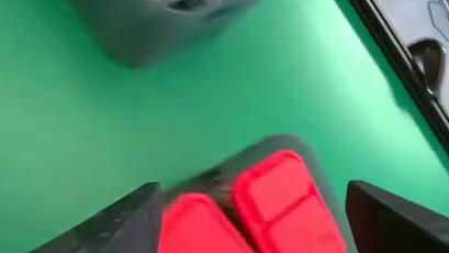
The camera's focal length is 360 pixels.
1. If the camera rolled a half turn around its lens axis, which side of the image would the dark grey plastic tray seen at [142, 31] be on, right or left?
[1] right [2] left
1
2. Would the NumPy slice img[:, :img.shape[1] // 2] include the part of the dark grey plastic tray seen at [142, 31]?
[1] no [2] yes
2
